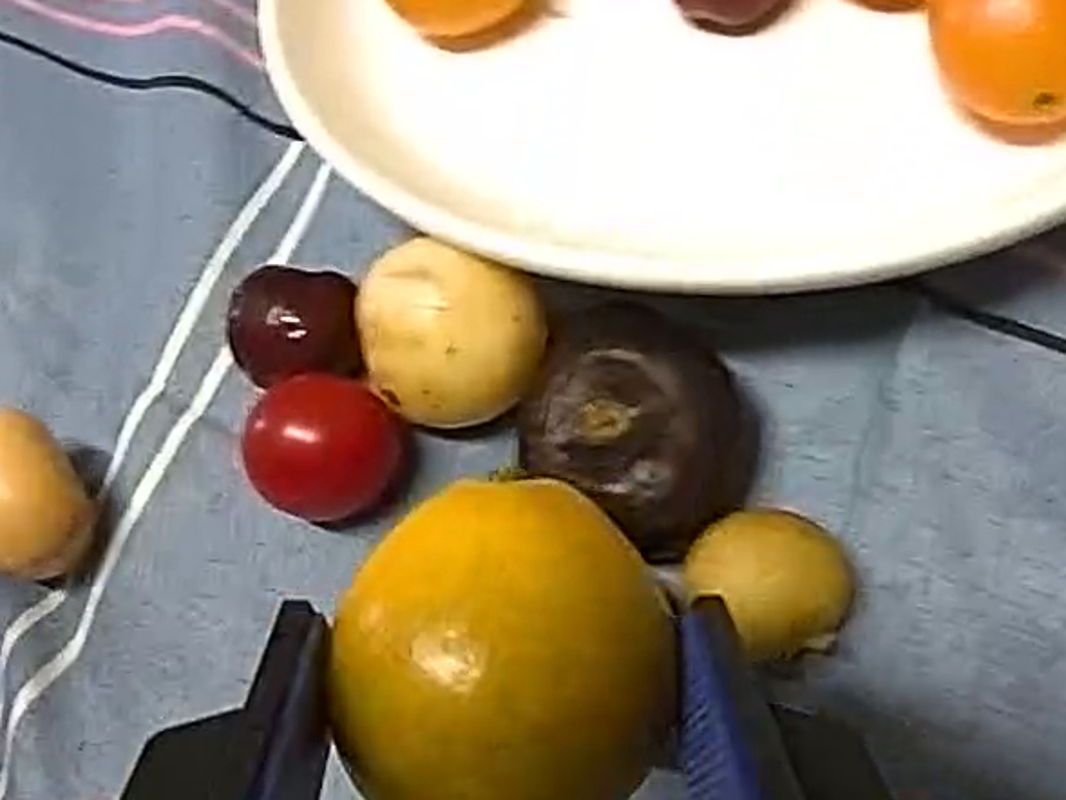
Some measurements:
Suppose the white plate at 610,143 doesn't move. Would the yellow-green fruit at 500,674 have to travel farther from the camera or closer to the camera to reach it?
=> farther
Is the yellow-green fruit at 500,674 farther from the camera or closer to it than the red tomato at 319,437?
=> closer
Which side of the image would the red tomato at 319,437 move toward on its way to the yellow-green fruit at 500,674, the left or the right?
=> right
quick one: does the white plate at 610,143 move right or left to get to the red tomato at 319,437?
=> left
Would a 0.6 in gap between the fingers be too small for the red tomato at 319,437?
=> Yes
Determine whether the red tomato at 319,437 is down or up from the white plate at 610,143 in the image.
=> down
Judging by the image, which way, down or up, should the yellow-green fruit at 500,674 go to reach the white plate at 610,143?
=> up
